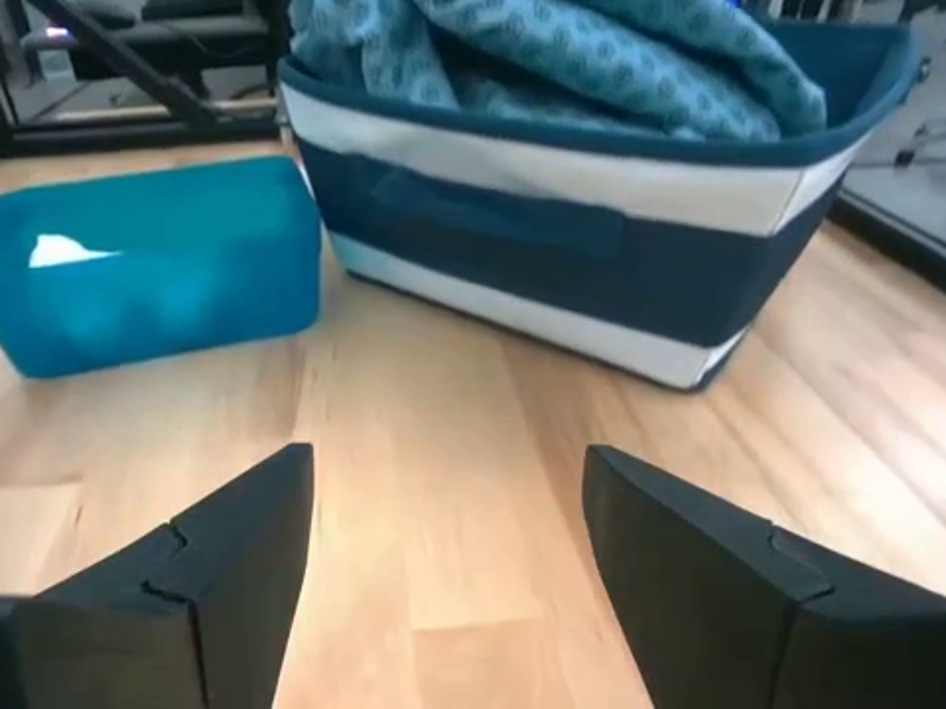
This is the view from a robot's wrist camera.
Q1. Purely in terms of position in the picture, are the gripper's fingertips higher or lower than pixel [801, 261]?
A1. In the picture, the gripper's fingertips appear lower than pixel [801, 261].

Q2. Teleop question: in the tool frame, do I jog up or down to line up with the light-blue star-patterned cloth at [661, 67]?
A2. In gripper coordinates, the vertical direction toward the light-blue star-patterned cloth at [661, 67] is up.

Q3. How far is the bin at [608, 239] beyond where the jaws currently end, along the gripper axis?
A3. Depth-wise, along the approach, the bin at [608, 239] lies in front of the fingers by 7.0 inches.

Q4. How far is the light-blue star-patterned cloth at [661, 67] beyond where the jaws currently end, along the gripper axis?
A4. Depth-wise, along the approach, the light-blue star-patterned cloth at [661, 67] lies in front of the fingers by 9.1 inches.

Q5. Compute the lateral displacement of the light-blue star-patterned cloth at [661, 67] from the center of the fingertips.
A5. The lateral shift required before the jaws line up with the light-blue star-patterned cloth at [661, 67] is 4.4 inches right.

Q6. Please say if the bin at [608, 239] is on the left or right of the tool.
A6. To line up with the bin at [608, 239], the gripper must shift right.

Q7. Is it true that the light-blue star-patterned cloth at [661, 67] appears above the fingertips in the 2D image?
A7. Yes.

